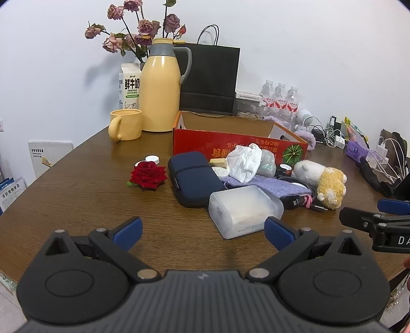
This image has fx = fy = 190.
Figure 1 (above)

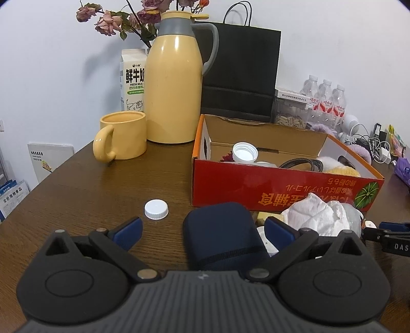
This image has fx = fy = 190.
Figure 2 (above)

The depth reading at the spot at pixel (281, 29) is 47.2 centimeters.
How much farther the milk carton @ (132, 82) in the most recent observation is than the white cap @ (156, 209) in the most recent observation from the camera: 22.1 centimeters.
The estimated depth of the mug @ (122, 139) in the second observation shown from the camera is 32.6 centimeters.
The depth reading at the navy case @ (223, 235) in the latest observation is 16.7 centimeters.
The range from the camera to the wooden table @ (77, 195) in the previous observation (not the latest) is 26.4 centimeters.
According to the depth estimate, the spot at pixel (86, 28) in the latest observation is 48.9 centimeters from the camera.
